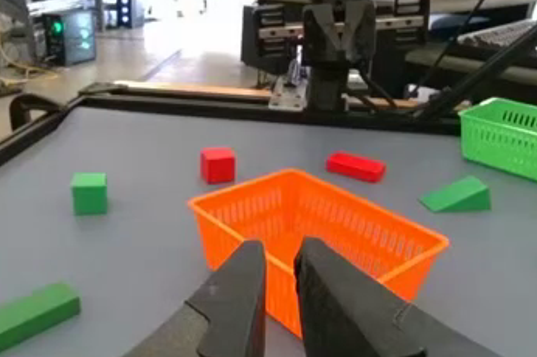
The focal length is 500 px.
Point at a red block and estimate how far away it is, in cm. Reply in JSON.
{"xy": [360, 168], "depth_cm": 54.9}
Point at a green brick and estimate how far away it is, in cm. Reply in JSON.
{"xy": [30, 315], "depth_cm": 31.9}
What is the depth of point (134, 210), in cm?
48.2
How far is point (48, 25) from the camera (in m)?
4.50
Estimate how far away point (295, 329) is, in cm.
32.2
